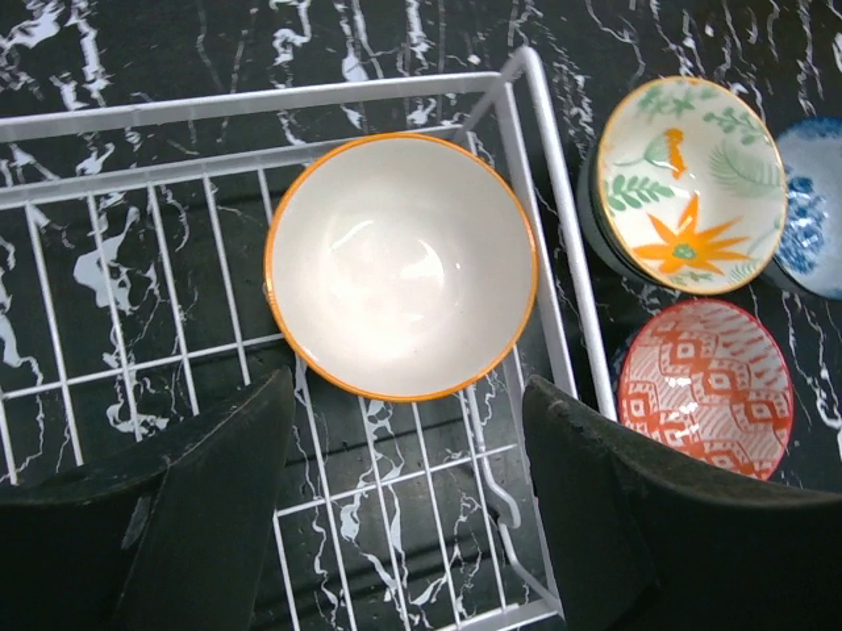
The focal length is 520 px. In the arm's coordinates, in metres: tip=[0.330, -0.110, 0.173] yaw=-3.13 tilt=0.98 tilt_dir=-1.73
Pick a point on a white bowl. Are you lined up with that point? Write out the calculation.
White bowl: pixel (401, 259)
Where the gripper would land if lowered vertically: (368, 378)
Offset right in the image ≈ 0.018 m
Offset up in the image ≈ 0.055 m
Image right, in the arm's axes = (cos(yaw), sin(yaw)) = (cos(-3.13), sin(-3.13)) = (-1.000, -0.012)
Image up, in the arm's axes = (-sin(yaw), cos(yaw)) = (0.012, -1.000)
Move = offset right * image right + offset up * image up = 0.018 * (-1.000, -0.012) + 0.055 * (0.012, -1.000) = (-0.017, -0.055) m
Target = tip + move = (0.330, -0.110) + (-0.017, -0.055) = (0.313, -0.165) m
Length of the move = sqrt((-0.017)^2 + (-0.055)^2) = 0.058 m
Lined up (within 0.02 m)? 0.058 >= 0.02, so no
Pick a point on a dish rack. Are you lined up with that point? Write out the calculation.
Dish rack: pixel (492, 86)
Where the gripper would land if lowered vertically: (368, 378)
Offset right in the image ≈ 0.048 m
Offset up in the image ≈ 0.125 m
Image right, in the arm's axes = (cos(yaw), sin(yaw)) = (cos(-3.13), sin(-3.13)) = (-1.000, -0.012)
Image up, in the arm's axes = (-sin(yaw), cos(yaw)) = (0.012, -1.000)
Move = offset right * image right + offset up * image up = 0.048 * (-1.000, -0.012) + 0.125 * (0.012, -1.000) = (-0.046, -0.126) m
Target = tip + move = (0.330, -0.110) + (-0.046, -0.126) = (0.284, -0.236) m
Length of the move = sqrt((-0.046)^2 + (-0.126)^2) = 0.134 m
Lined up (within 0.02 m)? 0.134 >= 0.02, so no
